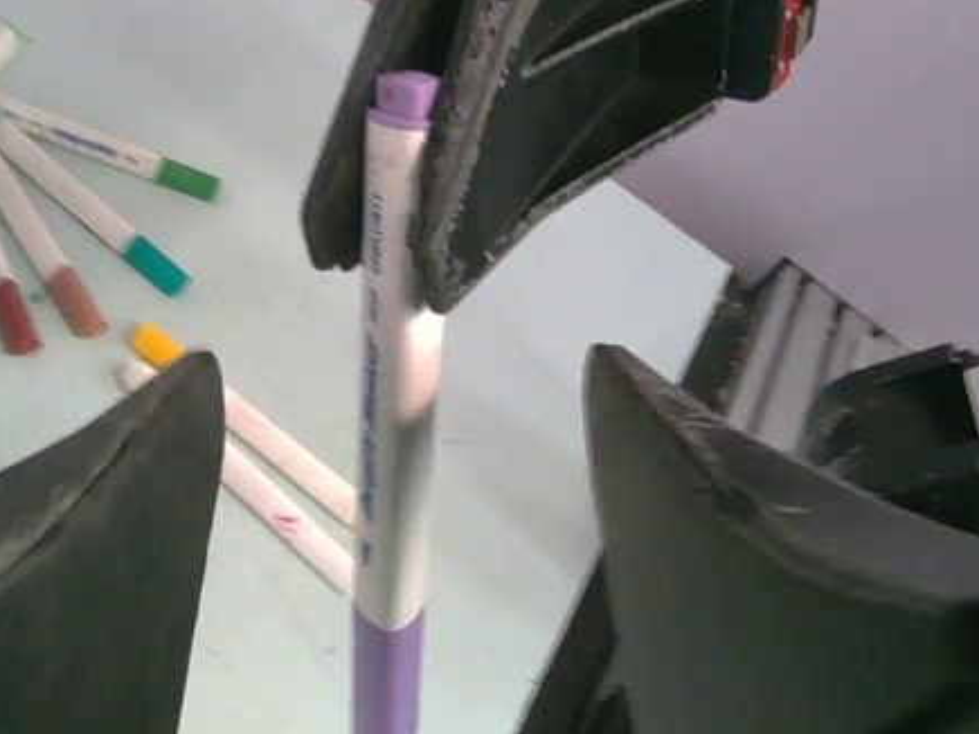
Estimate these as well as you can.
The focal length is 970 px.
Input: How far off are the gripper fingertips from the purple marker @ x=401, y=327?
Output: 9 millimeters
Input: How far off are the gripper fingertips from the plain white marker @ x=302, y=532?
(A) 356 millimeters
(B) 232 millimeters
(C) 545 millimeters
Output: B
Input: How far off are the gripper fingertips from the yellow cap?
(A) 273 millimeters
(B) 184 millimeters
Output: A
